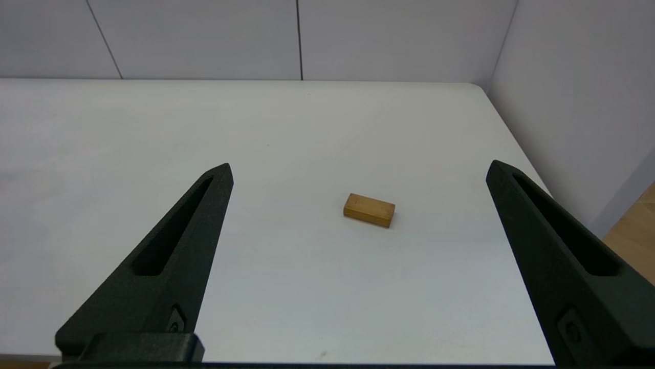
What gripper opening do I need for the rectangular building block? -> About 0.028 metres.
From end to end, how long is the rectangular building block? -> Maybe 0.056 metres.
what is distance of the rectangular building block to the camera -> The rectangular building block sits about 0.371 metres away.
